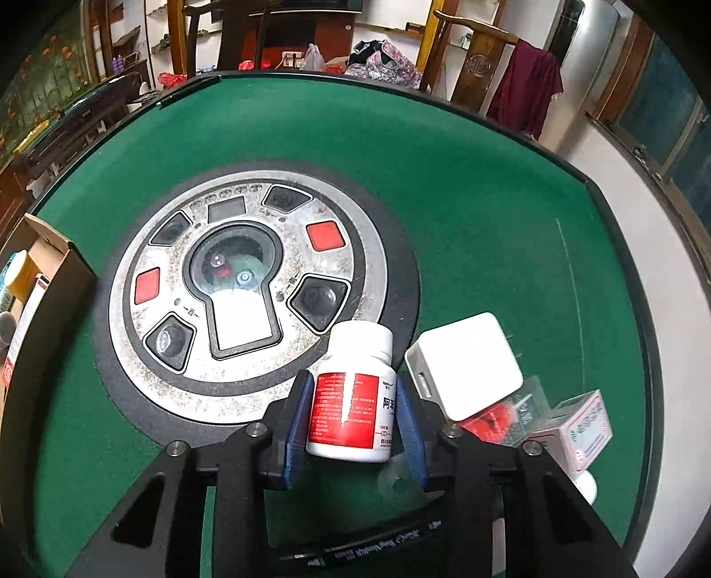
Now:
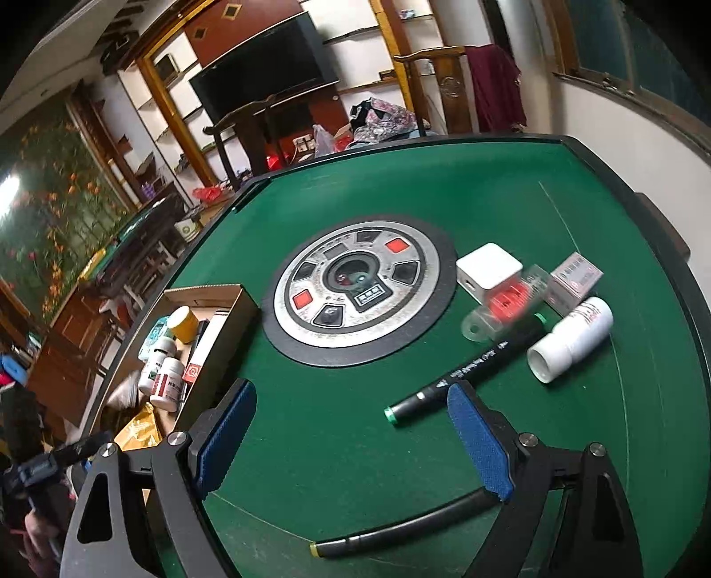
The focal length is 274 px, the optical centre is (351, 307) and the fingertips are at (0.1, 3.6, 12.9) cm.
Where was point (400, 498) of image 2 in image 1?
out of view
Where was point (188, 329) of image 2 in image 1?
[22, 288]
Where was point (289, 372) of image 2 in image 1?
[101, 412]
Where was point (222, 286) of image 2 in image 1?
[58, 236]
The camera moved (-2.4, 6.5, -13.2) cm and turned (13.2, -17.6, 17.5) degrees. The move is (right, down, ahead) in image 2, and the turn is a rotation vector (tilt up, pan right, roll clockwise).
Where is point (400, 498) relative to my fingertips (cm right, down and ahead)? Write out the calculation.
Match in image 1: out of view, so can't triangulate
Depth by eye: about 14.8 cm
Right of the camera: about 3.3 cm
Down from the camera: about 12.8 cm
Offset = (right, down, depth) - fingertips = (3.3, 12.8, 14.8) - (0.1, 3.6, 12.9) = (3.2, 9.2, 1.9) cm
Between the fingers? no
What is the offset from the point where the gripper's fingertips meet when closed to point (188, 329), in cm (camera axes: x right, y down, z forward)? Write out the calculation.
Match in image 1: (22, 288)
Lens distortion: too large to triangulate
Depth by eye: about 30.1 cm
Right of the camera: about -20.5 cm
Down from the camera: about 2.8 cm
Offset = (right, down, depth) - fingertips = (-20.5, 2.8, 30.1) - (0.1, 3.6, 12.9) = (-20.6, -0.8, 17.2) cm
Between the fingers? no
